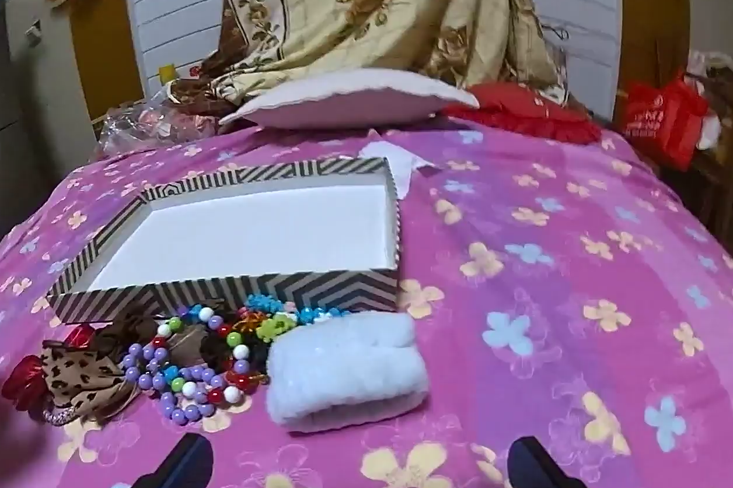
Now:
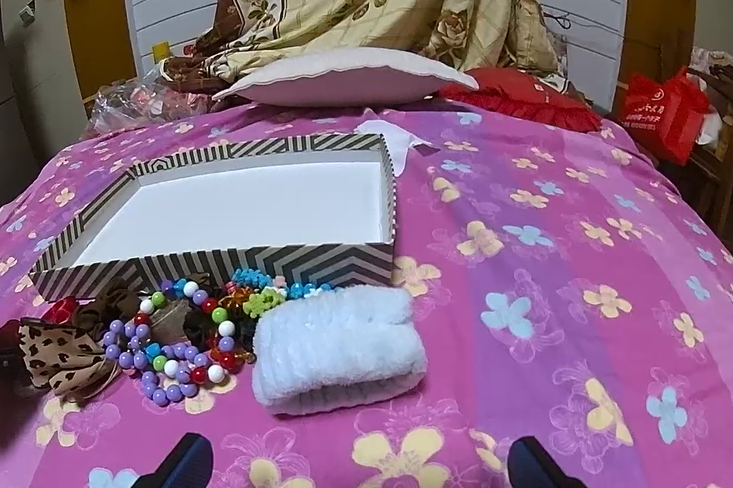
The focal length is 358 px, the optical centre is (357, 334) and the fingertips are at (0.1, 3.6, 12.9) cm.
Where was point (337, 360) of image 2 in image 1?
[345, 381]
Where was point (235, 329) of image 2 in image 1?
[249, 352]
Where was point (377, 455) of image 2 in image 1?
[384, 469]
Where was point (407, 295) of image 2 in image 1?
[410, 319]
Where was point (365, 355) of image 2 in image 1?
[370, 377]
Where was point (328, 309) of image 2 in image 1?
[336, 334]
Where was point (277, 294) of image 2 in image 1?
[288, 319]
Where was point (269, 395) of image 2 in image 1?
[282, 414]
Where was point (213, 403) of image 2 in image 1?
[229, 422]
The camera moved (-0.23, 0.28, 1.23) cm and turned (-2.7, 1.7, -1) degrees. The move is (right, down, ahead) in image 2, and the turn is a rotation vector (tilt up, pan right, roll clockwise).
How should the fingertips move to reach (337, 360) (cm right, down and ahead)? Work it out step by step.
Same point in image 1: (345, 381)
Lens distortion: small
With the camera's turn undone = (345, 381) rotated by (2.7, -1.7, 1) degrees = (334, 364)
Parallax in y = 364 − 360 = 4 px, too small to triangulate
Estimated depth ≈ 14.4 cm
Right of the camera = (x − centre x) × depth ÷ focal length = (337 − 357) × 14.4 ÷ 358 = -0.8 cm
Down from the camera = (y − centre y) × depth ÷ focal length = (360 − 334) × 14.4 ÷ 358 = 1.0 cm
From the fingertips = (right, down, depth) − fingertips = (-0.8, 1.0, 14.4) − (0.1, 3.6, 12.9) = (-0.9, -2.6, 1.5) cm
Between the fingers? no
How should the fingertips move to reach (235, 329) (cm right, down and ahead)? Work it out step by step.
Same point in image 1: (249, 352)
Lens distortion: small
With the camera's turn undone = (249, 352) rotated by (2.7, -1.7, 1) degrees = (237, 333)
Parallax in y = 333 − 329 = 4 px, too small to triangulate
Estimated depth ≈ 19.4 cm
Right of the camera ≈ -6.9 cm
Down from the camera ≈ -0.3 cm
From the fingertips = (right, down, depth) − fingertips = (-6.9, -0.3, 19.4) − (0.1, 3.6, 12.9) = (-7.0, -3.9, 6.5) cm
Between the fingers? no
